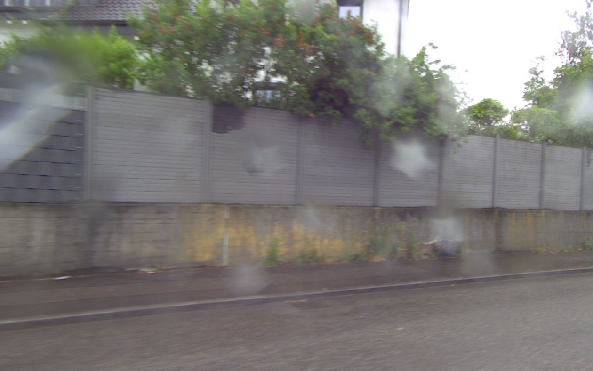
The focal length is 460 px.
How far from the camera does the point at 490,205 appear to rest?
11881 mm

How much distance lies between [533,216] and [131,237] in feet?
34.2

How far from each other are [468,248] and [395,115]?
4089mm

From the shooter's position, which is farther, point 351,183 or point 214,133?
point 351,183

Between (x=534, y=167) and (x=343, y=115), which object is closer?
(x=343, y=115)

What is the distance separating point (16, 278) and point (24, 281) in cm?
11

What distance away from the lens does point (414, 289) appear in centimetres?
778

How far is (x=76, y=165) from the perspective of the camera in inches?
288

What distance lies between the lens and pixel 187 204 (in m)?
8.12

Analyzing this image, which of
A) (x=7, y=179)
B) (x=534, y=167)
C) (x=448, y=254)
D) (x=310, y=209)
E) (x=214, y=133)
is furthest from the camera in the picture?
(x=534, y=167)

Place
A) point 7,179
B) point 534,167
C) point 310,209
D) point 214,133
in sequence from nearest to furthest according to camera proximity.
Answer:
point 7,179 < point 214,133 < point 310,209 < point 534,167

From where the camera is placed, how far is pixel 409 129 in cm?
1057

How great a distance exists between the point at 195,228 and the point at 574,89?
41.0ft

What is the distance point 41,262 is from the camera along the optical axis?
696 centimetres

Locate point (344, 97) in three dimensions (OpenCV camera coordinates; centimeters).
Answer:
(102, -180, 985)

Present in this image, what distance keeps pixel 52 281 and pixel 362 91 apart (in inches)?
259

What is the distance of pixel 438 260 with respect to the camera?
10.6 m

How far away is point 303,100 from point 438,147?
12.4 feet

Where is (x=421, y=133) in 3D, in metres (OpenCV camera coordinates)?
(2.55, -1.03, 9.41)

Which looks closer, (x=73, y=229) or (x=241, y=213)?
(x=73, y=229)

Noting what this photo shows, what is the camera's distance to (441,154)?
11055mm

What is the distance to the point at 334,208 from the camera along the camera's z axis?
948 cm

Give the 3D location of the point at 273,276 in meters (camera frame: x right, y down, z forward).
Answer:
(-0.41, 1.57, 8.32)
